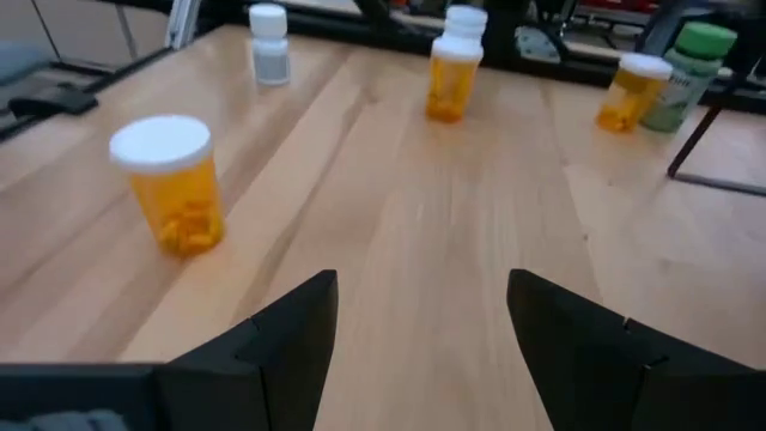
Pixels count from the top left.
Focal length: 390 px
Q1. Horizontally in the camera view, the space between the white bottle at (269, 64) and the orange medicine bottle at (456, 48) lies on which side of the white bottle at (269, 64), left or right?
A1. Right.

Q2. Tracing a straight line with your finger from the orange medicine bottle at (456, 48) toward the white cap at (160, 145), do you move right or left?
A2. Left.

Q3. Reading the photo row by row from the top, which of the white bottle at (269, 64) or the white cap at (160, 145) would you reach first?
A3. The white bottle.

Q4. If depth keying removed only the more distant of the white cap at (160, 145) and the orange medicine bottle at (456, 48), would the orange medicine bottle at (456, 48) stay in the picture?
A4. No.

Q5. Moving the white cap at (160, 145) the least distance sideways to touch a side border, which border, right or left, would it touch?
A5. Left.

